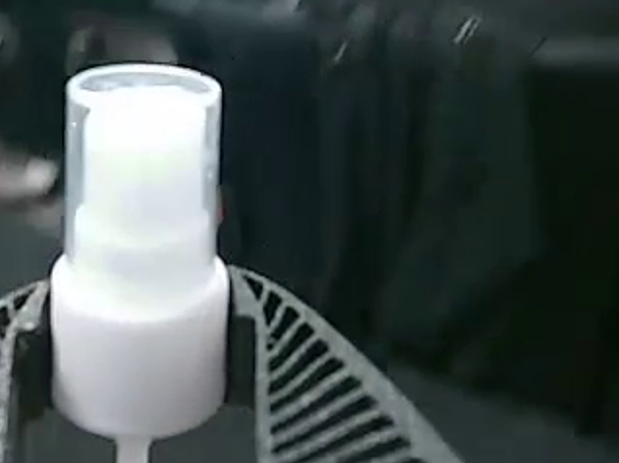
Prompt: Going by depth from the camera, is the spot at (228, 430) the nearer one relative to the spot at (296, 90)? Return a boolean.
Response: true

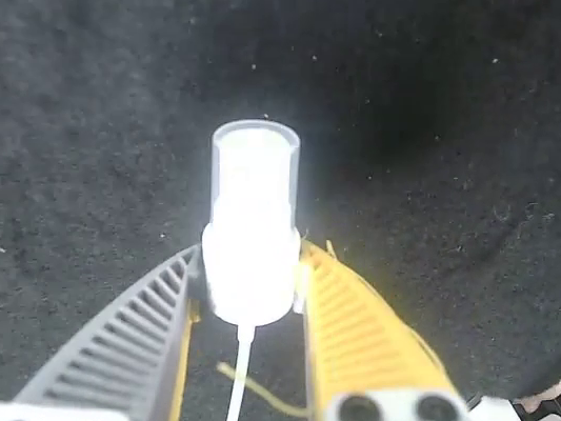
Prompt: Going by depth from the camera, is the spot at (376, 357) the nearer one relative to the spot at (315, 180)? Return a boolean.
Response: true

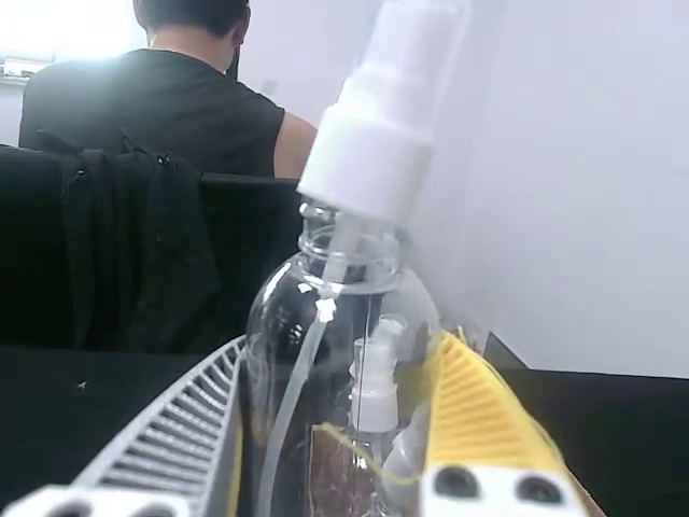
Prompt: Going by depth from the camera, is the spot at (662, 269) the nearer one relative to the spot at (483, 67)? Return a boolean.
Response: true

